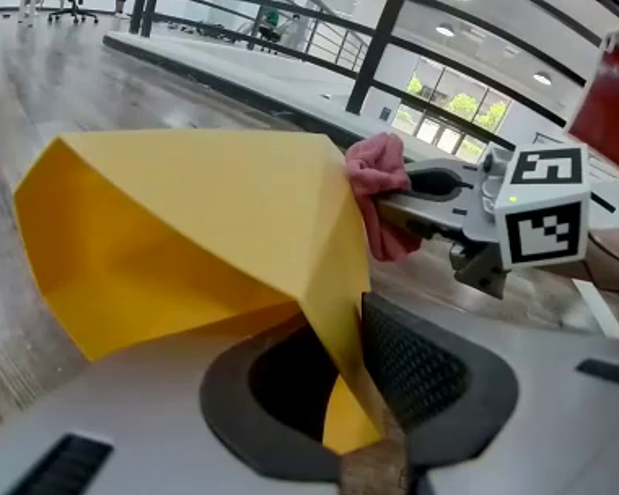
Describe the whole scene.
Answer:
A gripper in the foreground holds a folded yellow object with an open end, while a second gripper on the right holds some pink material. Behind them is a grey wood-look floor with dark railings, and windows with greenery outside are visible at the upper right.
What depth would a depth sensor at the camera report for the cloth located at (378,160) (cm)? Reply in plain English.
Answer:
Roughly 20.0 cm from the viewpoint.
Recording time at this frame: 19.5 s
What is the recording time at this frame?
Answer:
19.5 s
Can you tell how far the spot at pixel (509,178) is from the camera (cm)? Reply in plain English.
Answer:
That's 13.8 cm.
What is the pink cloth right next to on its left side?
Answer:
The pink cloth is right next to the folded yellow object.
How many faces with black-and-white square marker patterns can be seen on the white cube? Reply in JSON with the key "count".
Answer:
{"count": 2}
